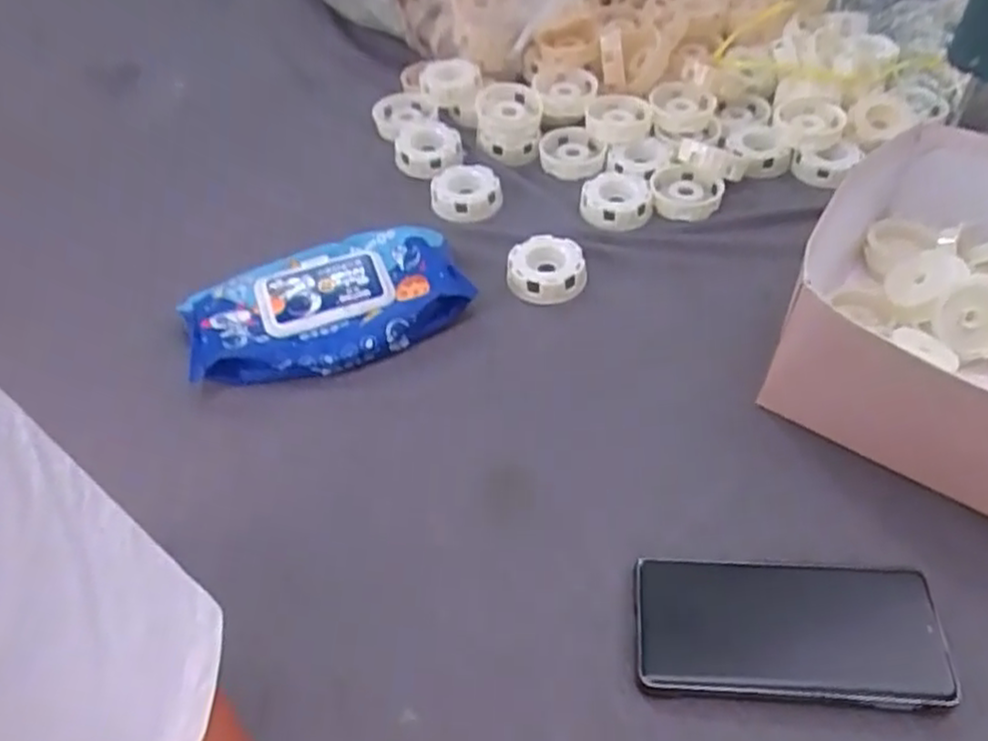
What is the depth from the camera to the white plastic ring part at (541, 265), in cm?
57.5
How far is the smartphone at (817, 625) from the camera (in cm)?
38.3
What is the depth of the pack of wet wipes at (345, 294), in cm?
53.7
